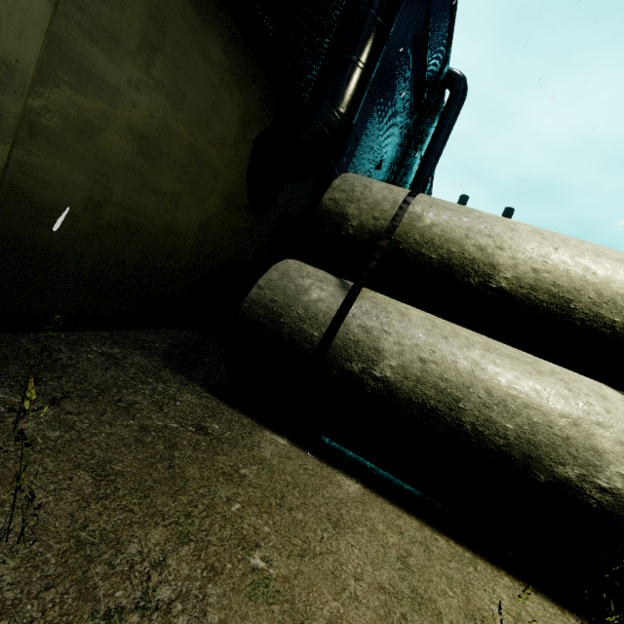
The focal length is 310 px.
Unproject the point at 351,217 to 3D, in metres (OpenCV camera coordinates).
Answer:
(0.57, -1.36, 4.50)

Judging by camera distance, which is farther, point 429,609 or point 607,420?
point 607,420

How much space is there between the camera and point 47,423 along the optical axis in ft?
7.78

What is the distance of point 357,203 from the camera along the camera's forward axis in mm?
4535

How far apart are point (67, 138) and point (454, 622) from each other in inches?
218

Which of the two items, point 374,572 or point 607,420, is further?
point 607,420

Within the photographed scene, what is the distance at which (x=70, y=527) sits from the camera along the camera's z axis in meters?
1.73

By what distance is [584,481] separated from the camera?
272 centimetres

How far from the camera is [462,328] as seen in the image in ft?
12.8

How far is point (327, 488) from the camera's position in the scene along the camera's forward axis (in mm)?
2992

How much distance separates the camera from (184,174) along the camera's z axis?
193 inches

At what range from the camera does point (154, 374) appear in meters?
3.77

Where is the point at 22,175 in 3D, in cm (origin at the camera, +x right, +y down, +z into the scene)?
(-294, -138, 318)

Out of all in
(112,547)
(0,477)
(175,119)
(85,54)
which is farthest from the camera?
(175,119)

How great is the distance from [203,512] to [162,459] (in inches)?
23.0

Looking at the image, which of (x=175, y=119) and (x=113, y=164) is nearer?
(x=113, y=164)

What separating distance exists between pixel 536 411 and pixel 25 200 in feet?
18.3

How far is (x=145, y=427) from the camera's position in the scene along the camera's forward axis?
2.79m

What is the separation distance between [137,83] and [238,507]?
4.73 metres

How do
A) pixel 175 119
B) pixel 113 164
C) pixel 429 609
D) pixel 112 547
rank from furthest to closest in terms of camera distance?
pixel 175 119 > pixel 113 164 > pixel 429 609 > pixel 112 547

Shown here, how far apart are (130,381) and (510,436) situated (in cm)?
389

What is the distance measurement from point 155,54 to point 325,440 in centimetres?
521

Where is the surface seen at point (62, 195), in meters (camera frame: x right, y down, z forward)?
(-2.84, -1.33, 3.55)
